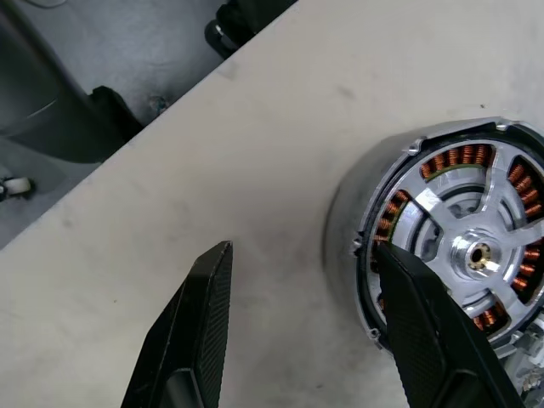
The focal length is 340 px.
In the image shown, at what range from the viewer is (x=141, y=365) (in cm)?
6.3

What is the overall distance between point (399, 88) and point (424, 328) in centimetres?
10.2

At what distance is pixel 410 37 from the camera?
0.454 feet

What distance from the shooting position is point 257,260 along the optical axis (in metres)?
0.125

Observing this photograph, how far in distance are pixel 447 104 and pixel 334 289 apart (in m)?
0.093

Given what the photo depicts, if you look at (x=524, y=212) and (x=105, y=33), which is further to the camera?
(x=105, y=33)

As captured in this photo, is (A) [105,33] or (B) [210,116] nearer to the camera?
(B) [210,116]

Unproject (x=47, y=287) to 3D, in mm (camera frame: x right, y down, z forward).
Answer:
(-78, 30, 118)

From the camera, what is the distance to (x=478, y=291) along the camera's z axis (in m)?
0.117

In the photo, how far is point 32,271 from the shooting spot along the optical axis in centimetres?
11.6

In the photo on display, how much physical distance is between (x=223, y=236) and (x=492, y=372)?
8.6 cm

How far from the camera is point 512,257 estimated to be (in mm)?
119

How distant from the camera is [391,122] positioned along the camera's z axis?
0.137 m

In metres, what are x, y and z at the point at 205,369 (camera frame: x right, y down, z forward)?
(-0.013, 0.034, 0.068)

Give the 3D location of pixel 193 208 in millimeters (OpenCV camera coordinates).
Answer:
(-27, 2, 121)

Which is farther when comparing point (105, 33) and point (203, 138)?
point (105, 33)

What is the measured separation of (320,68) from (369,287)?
0.083 meters

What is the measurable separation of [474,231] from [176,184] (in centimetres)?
10.4

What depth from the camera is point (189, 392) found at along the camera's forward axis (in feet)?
0.209

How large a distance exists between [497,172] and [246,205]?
0.087 metres

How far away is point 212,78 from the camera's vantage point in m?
0.121
